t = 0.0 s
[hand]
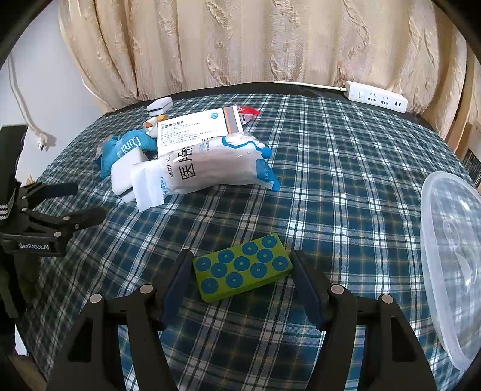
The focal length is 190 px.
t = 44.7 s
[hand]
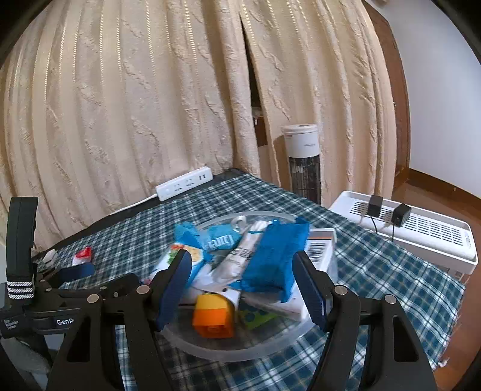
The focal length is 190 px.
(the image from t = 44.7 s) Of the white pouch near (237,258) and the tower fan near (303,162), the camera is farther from the tower fan.
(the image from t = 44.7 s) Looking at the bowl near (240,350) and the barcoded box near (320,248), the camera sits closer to the bowl.
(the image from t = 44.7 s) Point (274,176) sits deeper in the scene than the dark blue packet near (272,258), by 49.0 cm.
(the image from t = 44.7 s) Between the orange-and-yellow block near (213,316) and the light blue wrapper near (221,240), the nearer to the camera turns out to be the orange-and-yellow block.
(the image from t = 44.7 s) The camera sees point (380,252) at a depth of 19.1 cm.
